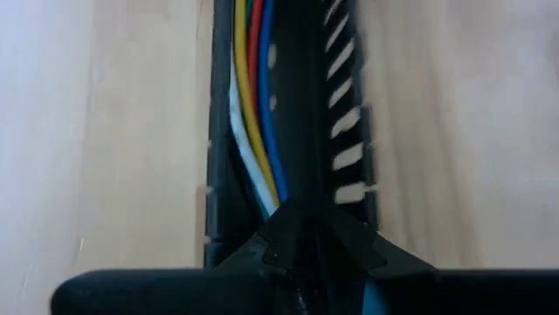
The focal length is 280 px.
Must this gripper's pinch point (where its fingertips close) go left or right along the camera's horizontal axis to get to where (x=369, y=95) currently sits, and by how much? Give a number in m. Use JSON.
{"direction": "right", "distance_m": 0.039}

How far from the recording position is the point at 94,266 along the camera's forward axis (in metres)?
0.12

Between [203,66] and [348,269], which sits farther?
[203,66]

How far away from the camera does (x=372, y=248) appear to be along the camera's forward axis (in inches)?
2.60

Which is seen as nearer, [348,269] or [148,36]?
[348,269]

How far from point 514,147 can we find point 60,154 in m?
0.24

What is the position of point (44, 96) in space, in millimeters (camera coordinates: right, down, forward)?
(-108, -29, 127)

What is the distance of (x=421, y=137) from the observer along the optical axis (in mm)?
160

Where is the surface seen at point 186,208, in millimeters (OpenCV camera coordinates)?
(-44, 22, 129)

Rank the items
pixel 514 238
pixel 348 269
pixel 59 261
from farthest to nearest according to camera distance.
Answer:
1. pixel 514 238
2. pixel 59 261
3. pixel 348 269

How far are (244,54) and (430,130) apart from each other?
0.11 m

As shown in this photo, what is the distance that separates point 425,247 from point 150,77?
0.538ft

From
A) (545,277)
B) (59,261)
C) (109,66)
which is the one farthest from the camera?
(109,66)

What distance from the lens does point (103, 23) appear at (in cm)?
13.9

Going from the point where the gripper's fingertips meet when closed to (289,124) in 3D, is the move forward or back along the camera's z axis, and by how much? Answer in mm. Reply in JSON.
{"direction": "forward", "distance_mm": 36}

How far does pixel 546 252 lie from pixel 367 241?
162 mm

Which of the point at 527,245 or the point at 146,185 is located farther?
the point at 527,245

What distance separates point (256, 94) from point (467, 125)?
0.13m

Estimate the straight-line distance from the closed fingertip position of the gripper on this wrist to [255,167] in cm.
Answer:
3.2

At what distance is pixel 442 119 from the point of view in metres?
0.17

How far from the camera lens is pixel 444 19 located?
0.18 m

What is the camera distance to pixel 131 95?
13.4 cm

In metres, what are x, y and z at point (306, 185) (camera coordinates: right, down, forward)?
(0.012, 0.012, 0.139)

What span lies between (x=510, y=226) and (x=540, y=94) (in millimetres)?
92

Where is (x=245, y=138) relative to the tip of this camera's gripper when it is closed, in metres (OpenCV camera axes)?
(-0.027, -0.029, 0.021)

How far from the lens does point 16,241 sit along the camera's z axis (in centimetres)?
11.3

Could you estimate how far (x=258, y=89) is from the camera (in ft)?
0.45
